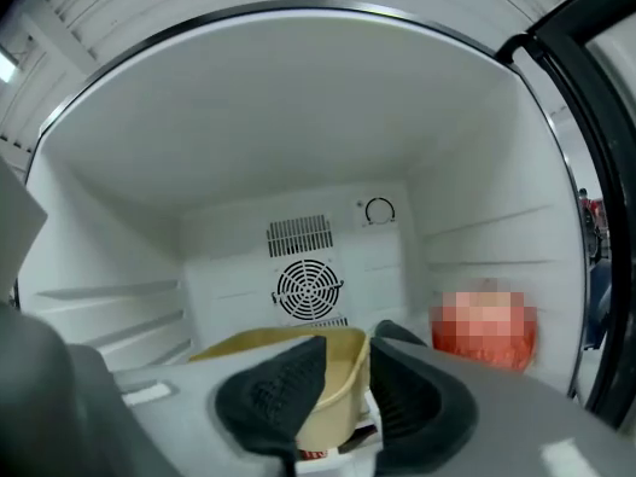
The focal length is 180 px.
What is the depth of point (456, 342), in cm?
10.1
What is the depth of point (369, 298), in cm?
25.1
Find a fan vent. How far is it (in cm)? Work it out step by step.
Pixel: (303, 286)
Endpoints: (282, 271), (332, 307)
Span in the image = sqrt((332 - 282)^2 + (307 - 271)^2) = 62 px
Real span ≈ 8.4 cm
Distance from the camera = focal length * real span / span in the image = 180 * 8.4 / 62 = 24.4 cm
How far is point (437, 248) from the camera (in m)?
0.225
